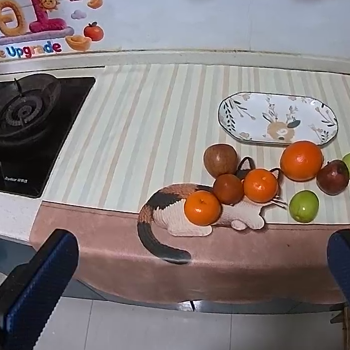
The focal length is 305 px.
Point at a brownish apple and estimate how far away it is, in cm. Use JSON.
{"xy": [220, 159], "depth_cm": 56.4}
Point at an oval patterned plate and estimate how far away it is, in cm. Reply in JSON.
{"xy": [277, 118], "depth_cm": 68.8}
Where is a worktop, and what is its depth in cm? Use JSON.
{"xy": [149, 112], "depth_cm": 72.5}
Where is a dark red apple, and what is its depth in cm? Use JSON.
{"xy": [332, 178], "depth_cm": 52.4}
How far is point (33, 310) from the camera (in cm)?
7.3
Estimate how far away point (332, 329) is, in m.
0.995
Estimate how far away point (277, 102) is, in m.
0.713
